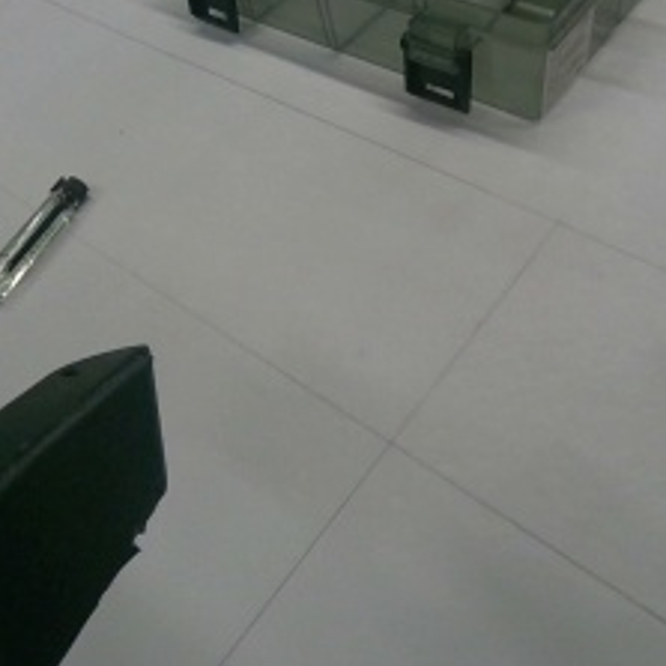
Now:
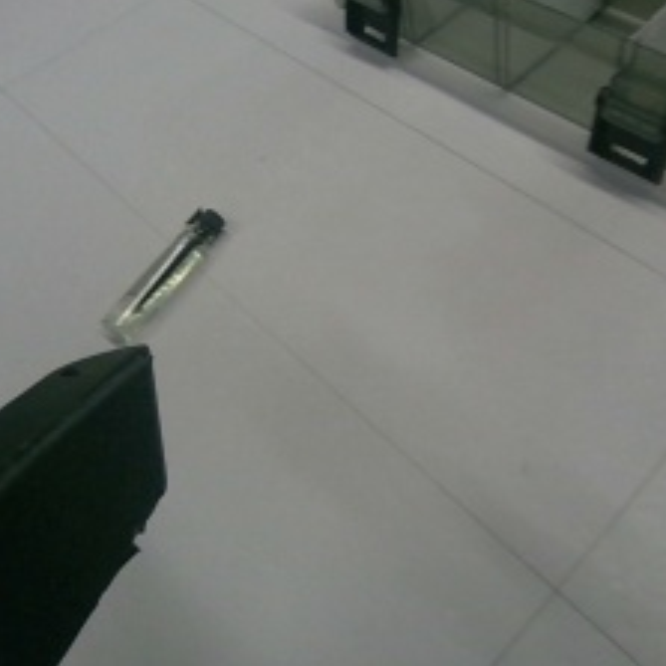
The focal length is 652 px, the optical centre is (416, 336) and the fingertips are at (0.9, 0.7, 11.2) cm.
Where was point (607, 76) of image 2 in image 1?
[406, 21]
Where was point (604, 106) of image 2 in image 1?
[409, 48]
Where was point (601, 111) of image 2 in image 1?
[408, 54]
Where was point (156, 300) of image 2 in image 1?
[27, 259]
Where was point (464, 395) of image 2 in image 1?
[309, 302]
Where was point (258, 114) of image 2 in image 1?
[114, 94]
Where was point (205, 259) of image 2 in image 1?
[73, 222]
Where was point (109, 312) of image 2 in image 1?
out of view
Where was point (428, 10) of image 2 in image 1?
out of view
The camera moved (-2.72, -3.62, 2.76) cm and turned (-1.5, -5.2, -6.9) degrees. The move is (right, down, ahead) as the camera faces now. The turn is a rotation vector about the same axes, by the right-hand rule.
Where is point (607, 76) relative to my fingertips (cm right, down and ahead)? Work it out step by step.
Same point in image 1: (406, 21)
Lens distortion: small
With the camera's turn undone = (406, 21) rotated by (1.5, 5.2, 6.9) degrees = (505, 3)
Shift in x = 505 - 607 = -102 px
Pixels from centre = 505 - 416 = 89 px
Depth = (focal length · move right - pixels from centre · move ahead) / shift = (652 · (-2.72) - 89 · 2.76) / (-102) = (-1773.44 - 245.64) / (-102) = -2019.08 / (-102) = 19.8 cm
Right of the camera = (x - centre x) · depth / focal length = (607 - 416) · 19.8 / 652 = 5.8 cm
Down from the camera = (y - centre y) · depth / focal length = (76 - 336) · 19.8 / 652 = -7.9 cm
From the fingertips = (right, down, depth) - fingertips = (5.8, -7.9, 19.8) - (0.9, 0.7, 11.2) = (4.9, -8.6, 8.6) cm
Between the fingers? no
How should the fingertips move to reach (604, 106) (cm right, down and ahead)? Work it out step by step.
Same point in image 1: (409, 48)
Lens distortion: small
With the camera's turn undone = (409, 48) rotated by (1.5, 5.2, 6.9) degrees = (505, 31)
Shift in x = 505 - 604 = -99 px
Pixels from centre = 505 - 416 = 89 px
Depth = (focal length · move right - pixels from centre · move ahead) / shift = (652 · (-2.72) - 89 · 2.76) / (-99) = (-1773.44 - 245.64) / (-99) = -2019.08 / (-99) = 20.4 cm
Right of the camera = (x - centre x) · depth / focal length = (604 - 416) · 20.4 / 652 = 5.9 cm
Down from the camera = (y - centre y) · depth / focal length = (106 - 336) · 20.4 / 652 = -7.2 cm
From the fingertips = (right, down, depth) - fingertips = (5.9, -7.2, 20.4) - (0.9, 0.7, 11.2) = (5.0, -7.9, 9.2) cm
Between the fingers? no
